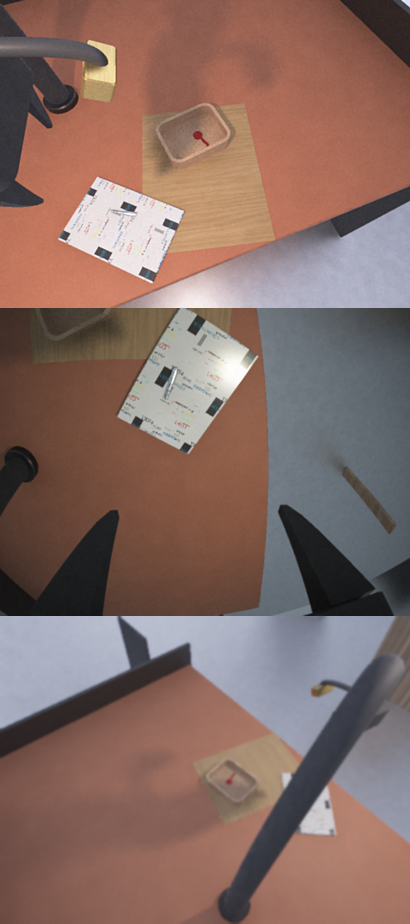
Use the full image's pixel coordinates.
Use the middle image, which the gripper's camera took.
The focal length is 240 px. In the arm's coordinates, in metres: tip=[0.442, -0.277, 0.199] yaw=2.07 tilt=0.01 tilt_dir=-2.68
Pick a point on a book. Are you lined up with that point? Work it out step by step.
Book: pixel (194, 385)
Going straight down, the gripper lands at: (185, 383)
Error right in the picture ≈ 0.016 m
Error up in the picture ≈ -0.003 m
Picture right, in the arm's axes = (cos(yaw), sin(yaw)) = (cos(2.07), sin(2.07)) = (-0.479, 0.878)
Picture up, in the arm's axes = (-sin(yaw), cos(yaw)) = (-0.878, -0.479)
Move = error right · picture right + error up · picture up = 0.016 · (-0.479, 0.878) + (-0.003) · (-0.878, -0.479) = (-0.005, 0.015) m
New position = tip + move = (0.442, -0.277) + (-0.005, 0.015) = (0.437, -0.262) m
Length of the move = √((-0.005)² + 0.015²) = 0.016 m
Lined up (within 0.02 m)? 0.016 < 0.02, so yes
